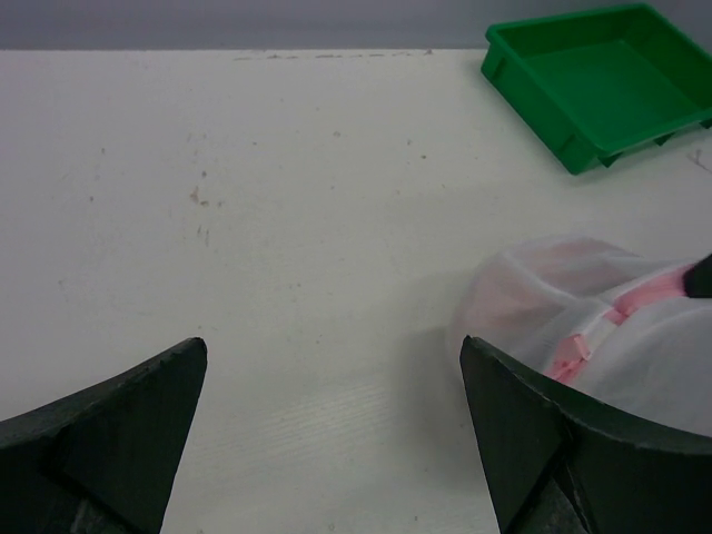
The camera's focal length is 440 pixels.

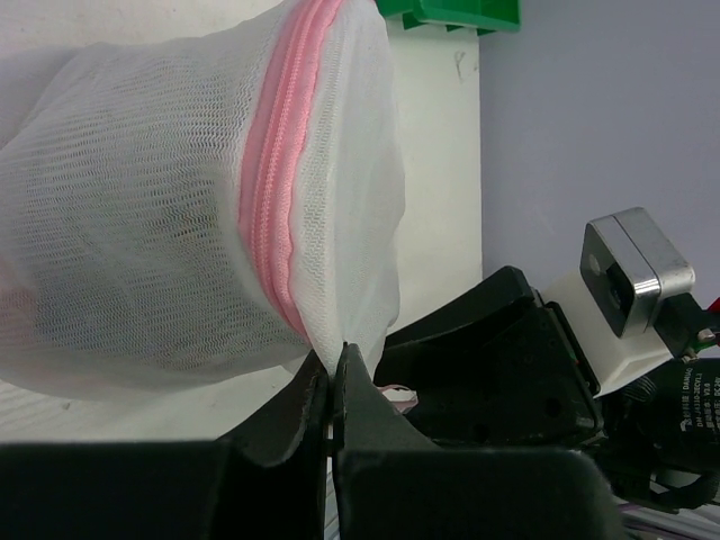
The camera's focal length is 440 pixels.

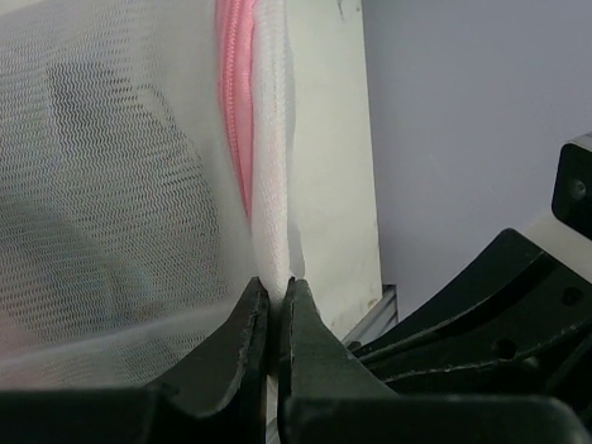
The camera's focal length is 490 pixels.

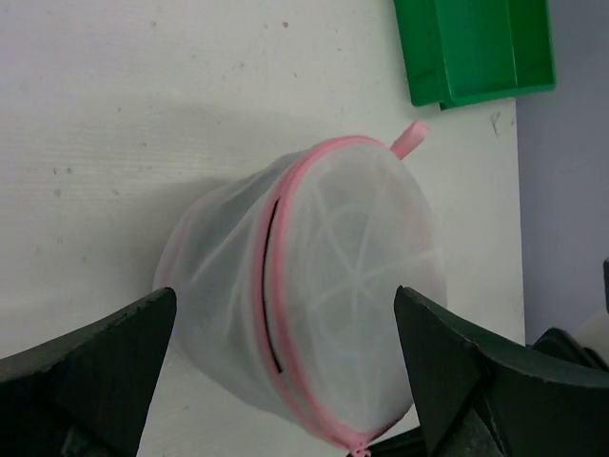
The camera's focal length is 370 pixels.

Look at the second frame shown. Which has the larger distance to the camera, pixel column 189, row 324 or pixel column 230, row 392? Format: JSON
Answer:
{"estimate": "pixel column 230, row 392"}
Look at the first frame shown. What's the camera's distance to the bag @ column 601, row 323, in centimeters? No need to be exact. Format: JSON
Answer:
{"estimate_cm": 22}
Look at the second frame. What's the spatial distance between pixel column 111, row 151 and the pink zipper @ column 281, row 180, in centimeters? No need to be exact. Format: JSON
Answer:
{"estimate_cm": 5}
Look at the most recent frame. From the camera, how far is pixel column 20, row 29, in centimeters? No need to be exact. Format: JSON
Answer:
{"estimate_cm": 23}
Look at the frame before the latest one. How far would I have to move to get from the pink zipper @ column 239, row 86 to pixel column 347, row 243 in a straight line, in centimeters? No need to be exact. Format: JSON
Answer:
{"estimate_cm": 54}
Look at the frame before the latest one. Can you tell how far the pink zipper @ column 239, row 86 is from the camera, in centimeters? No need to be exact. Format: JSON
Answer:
{"estimate_cm": 13}
